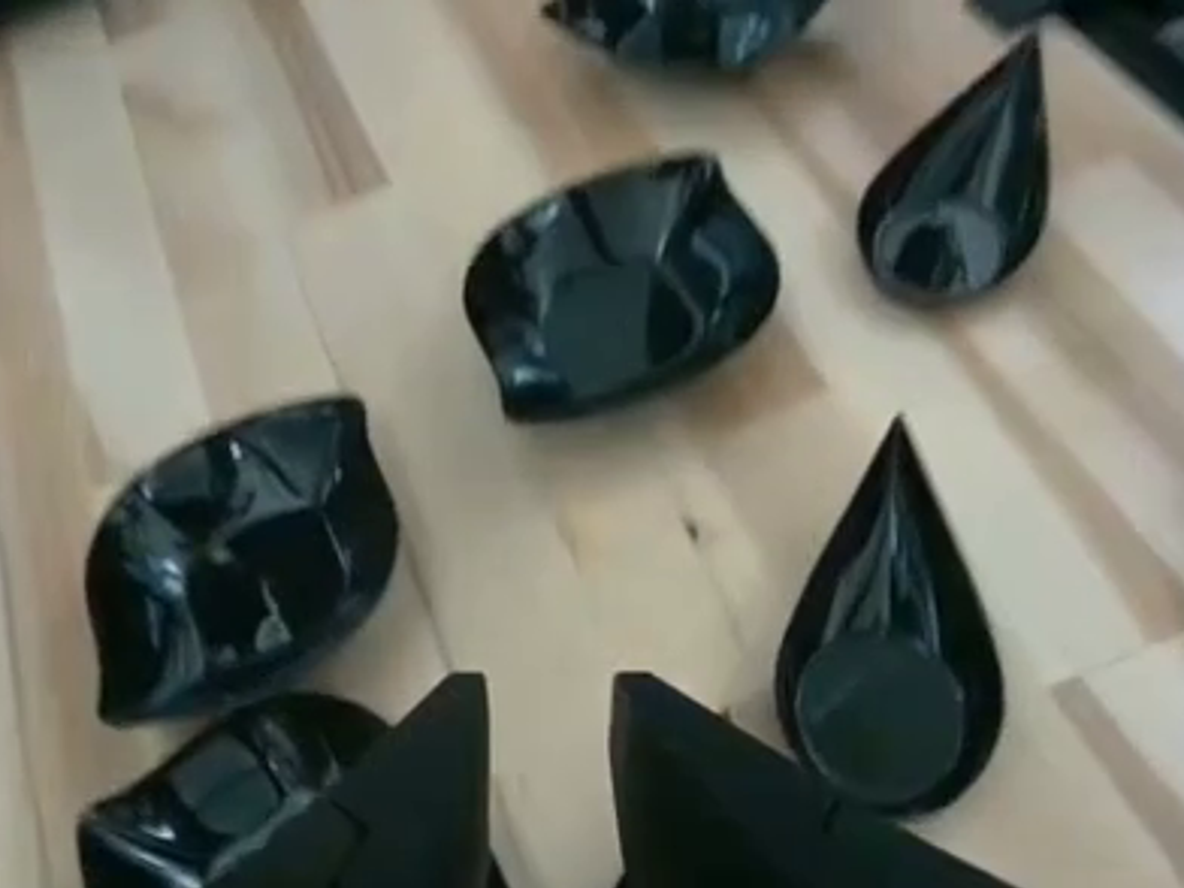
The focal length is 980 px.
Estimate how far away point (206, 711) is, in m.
0.254
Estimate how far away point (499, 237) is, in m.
0.302
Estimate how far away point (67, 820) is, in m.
0.269
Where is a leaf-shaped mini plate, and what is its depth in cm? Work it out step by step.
Pixel: (886, 662)
Opposite edges: (777, 666), (975, 593)
Span in pixels = √((975 - 777)² + (666 - 593)²) = 211 px
Real span ≈ 5.0 cm
Distance = focal length × real span / span in pixels = 980 × 5.0 / 211 = 23.2 cm
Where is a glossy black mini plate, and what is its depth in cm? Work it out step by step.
Pixel: (623, 282)
Opposite edges: (479, 339), (759, 233)
Span in pixels = √((759 - 479)² + (339 - 233)²) = 299 px
Real span ≈ 8.8 cm
Distance = focal length × real span / span in pixels = 980 × 8.8 / 299 = 28.8 cm
